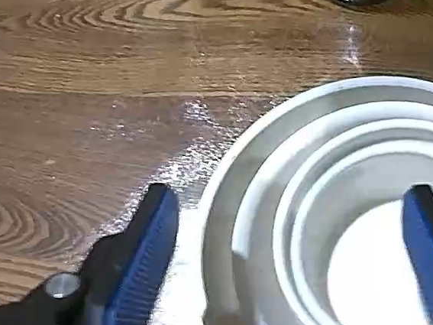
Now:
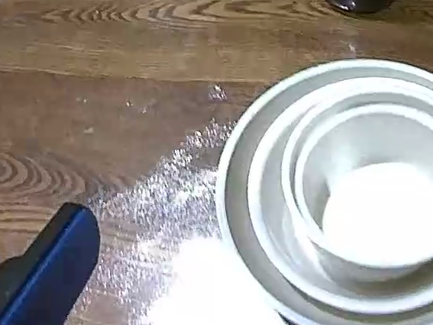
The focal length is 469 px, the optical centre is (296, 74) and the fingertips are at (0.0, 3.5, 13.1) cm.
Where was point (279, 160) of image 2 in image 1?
[272, 214]
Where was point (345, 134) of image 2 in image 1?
[354, 174]
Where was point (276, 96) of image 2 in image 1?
[264, 128]
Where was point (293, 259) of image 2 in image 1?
out of view
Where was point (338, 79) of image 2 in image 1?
[344, 104]
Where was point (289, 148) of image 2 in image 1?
[284, 202]
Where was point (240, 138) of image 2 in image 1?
[226, 176]
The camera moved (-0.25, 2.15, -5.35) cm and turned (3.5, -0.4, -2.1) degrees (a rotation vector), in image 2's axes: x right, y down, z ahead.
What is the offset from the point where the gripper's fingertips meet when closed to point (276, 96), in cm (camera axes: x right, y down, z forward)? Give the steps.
In image 1: (264, 128)
Lens distortion: small
With the camera's turn undone = (264, 128) rotated by (-3.5, 0.4, 2.1) degrees = (265, 156)
Parallax in y = 156 - 96 = 60 px
Pixels from centre = 156 - 74 = 82 px
Depth = (focal length * move down - pixels from centre * move ahead) / parallax = (469 * 2.15 - 82 * (-5.35)) / 60 = (1008.35 - (-438.7)) / 60 = 1447.05 / 60 = 24.1 cm
Right of the camera = (x - centre x) * depth / focal length = (276 - 296) * 24.1 / 469 = -1.0 cm
Down from the camera = (y - centre y) * depth / focal length = (96 - 74) * 24.1 / 469 = 1.1 cm
From the fingertips = (right, down, depth) - fingertips = (-1.0, 1.1, 24.1) - (0.0, 3.5, 13.1) = (-1.0, -2.4, 11.0) cm
Between the fingers? no
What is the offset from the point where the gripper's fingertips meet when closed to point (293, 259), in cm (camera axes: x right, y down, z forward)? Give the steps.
In image 1: out of view, so can't triangulate
Depth ~ 18.6 cm
Right of the camera ~ -0.1 cm
Down from the camera ~ 7.7 cm
From the fingertips = (right, down, depth) - fingertips = (-0.1, 7.7, 18.6) - (0.0, 3.5, 13.1) = (-0.1, 4.2, 5.5) cm
Between the fingers? no
